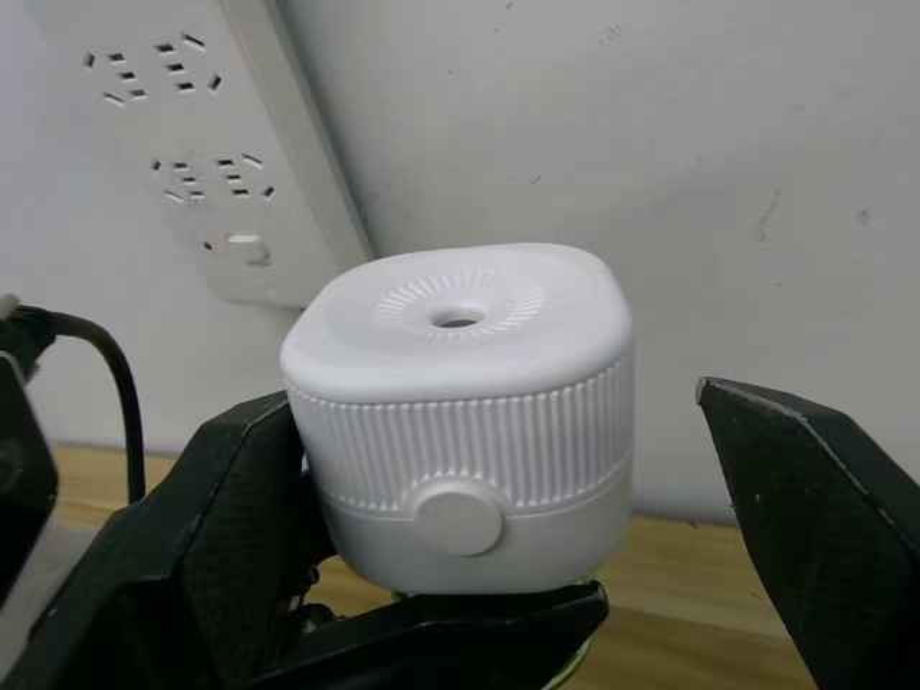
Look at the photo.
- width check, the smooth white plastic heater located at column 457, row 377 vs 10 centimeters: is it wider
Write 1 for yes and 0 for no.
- 0
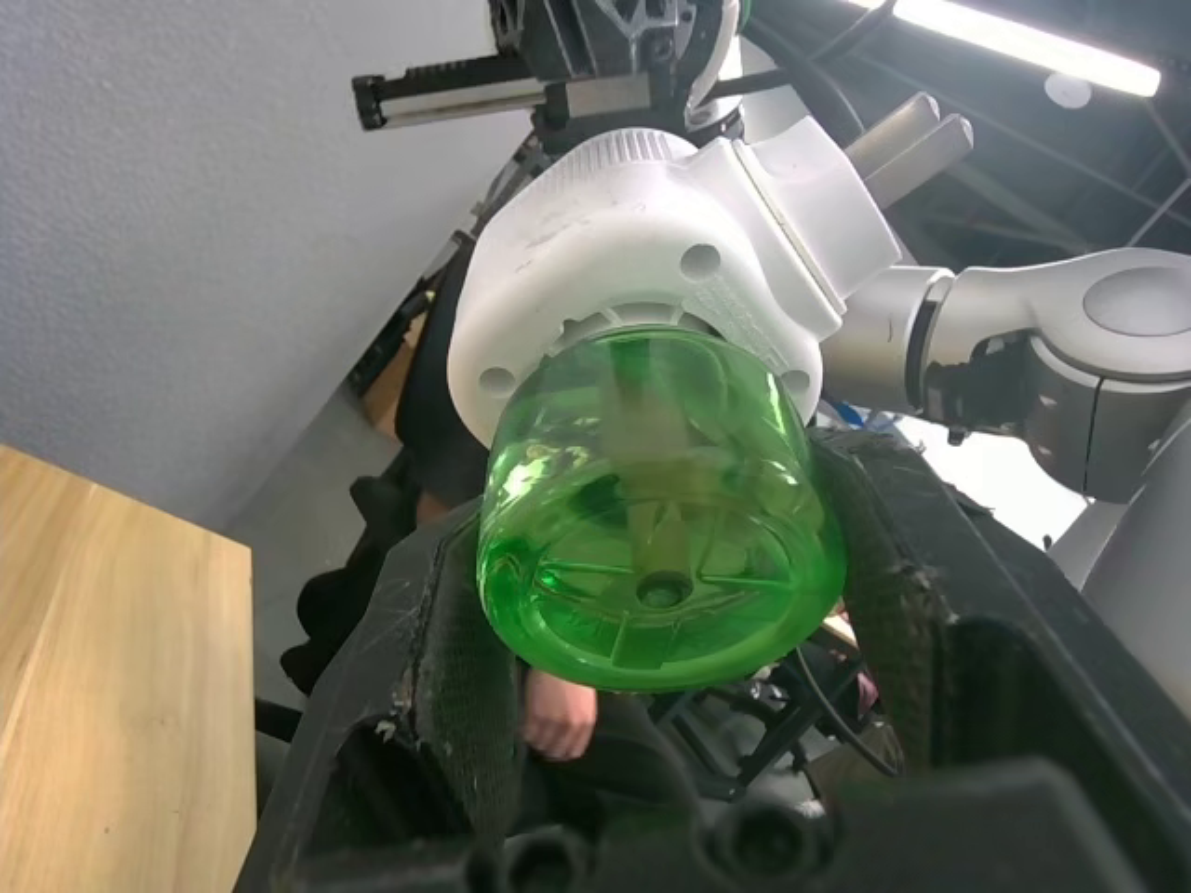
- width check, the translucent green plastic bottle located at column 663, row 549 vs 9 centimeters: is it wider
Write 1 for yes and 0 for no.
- 0
